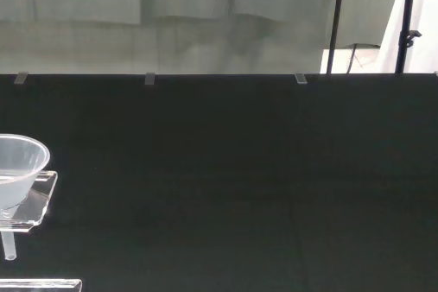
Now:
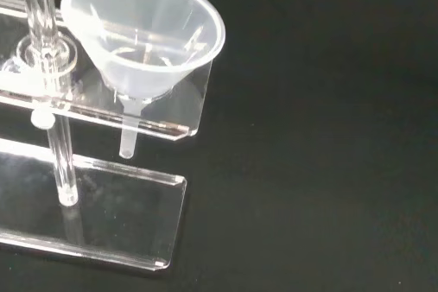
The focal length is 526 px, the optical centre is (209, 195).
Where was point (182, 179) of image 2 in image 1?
[79, 281]
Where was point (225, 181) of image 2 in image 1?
[114, 276]
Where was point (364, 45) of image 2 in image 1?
[221, 161]
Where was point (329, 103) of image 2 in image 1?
[195, 205]
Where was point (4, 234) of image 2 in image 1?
out of view
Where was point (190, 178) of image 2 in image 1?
[86, 280]
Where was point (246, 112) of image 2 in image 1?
[130, 224]
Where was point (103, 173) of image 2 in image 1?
[12, 288]
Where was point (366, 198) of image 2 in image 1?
[228, 266]
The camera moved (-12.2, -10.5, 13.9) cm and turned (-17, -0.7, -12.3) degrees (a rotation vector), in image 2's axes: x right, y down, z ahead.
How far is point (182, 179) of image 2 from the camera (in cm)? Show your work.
Same point in image 1: (79, 281)
Lens distortion: small
Without the rotation = (79, 281) rotated by (17, 0.7, 12.3) degrees = (87, 96)
Disparity in x = 87 - 182 = -95 px
Pixels from centre = 87 - 209 = -122 px
Depth = (focal length * move right - pixels from centre * move ahead) / disparity = (526 * (-12.2) - (-122) * 13.9) / (-95) = (-6417.2 - (-1695.8)) / (-95) = -4721.4 / (-95) = 49.7 cm
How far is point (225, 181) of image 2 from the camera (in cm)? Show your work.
Same point in image 1: (114, 276)
Lens distortion: small
Without the rotation = (114, 276) rotated by (17, 0.7, 12.3) degrees = (122, 98)
Disparity in x = 122 - 225 = -103 px
Pixels from centre = 122 - 209 = -87 px
Depth = (focal length * move right - pixels from centre * move ahead) / disparity = (526 * (-12.2) - (-87) * 13.9) / (-103) = (-6417.2 - (-1209.3)) / (-103) = -5207.9 / (-103) = 50.6 cm
